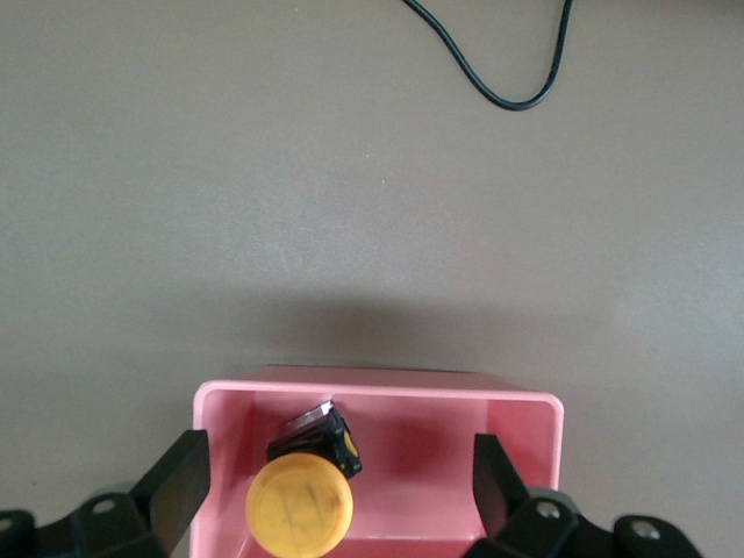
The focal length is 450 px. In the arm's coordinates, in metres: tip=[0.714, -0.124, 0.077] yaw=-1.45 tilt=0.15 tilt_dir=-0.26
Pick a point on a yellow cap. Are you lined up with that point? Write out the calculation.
Yellow cap: pixel (298, 505)
Spot straight below the gripper: (345, 396)
Gap right in the picture ≈ -0.017 m
Gap up in the picture ≈ -0.020 m
Picture right, in the arm's axes = (cos(yaw), sin(yaw)) = (cos(-1.45), sin(-1.45)) = (0.121, -0.993)
Picture up, in the arm's axes = (-sin(yaw), cos(yaw)) = (0.993, 0.121)
Move = gap right · picture right + gap up · picture up = -0.017 · (0.121, -0.993) + (-0.020) · (0.993, 0.121) = (-0.022, 0.014) m
New position = tip + move = (0.714, -0.124) + (-0.022, 0.014) = (0.692, -0.110) m
Length of the move = √((-0.022)² + 0.014²) = 0.026 m
Lined up (within 0.02 m)? 0.026 ≥ 0.02, so no
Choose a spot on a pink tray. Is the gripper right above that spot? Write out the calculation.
Pink tray: pixel (414, 421)
Spot straight below the gripper: (345, 396)
Gap right in the picture ≈ 0.038 m
Gap up in the picture ≈ -0.015 m
Picture right, in the arm's axes = (cos(yaw), sin(yaw)) = (cos(-1.45), sin(-1.45)) = (0.121, -0.993)
Picture up, in the arm's axes = (-sin(yaw), cos(yaw)) = (0.993, 0.121)
Move = gap right · picture right + gap up · picture up = 0.038 · (0.121, -0.993) + (-0.015) · (0.993, 0.121) = (-0.010, -0.040) m
New position = tip + move = (0.714, -0.124) + (-0.010, -0.040) = (0.704, -0.164) m
Length of the move = √((-0.010)² + (-0.040)²) = 0.041 m
Lined up (within 0.02 m)? 0.041 ≥ 0.02, so no
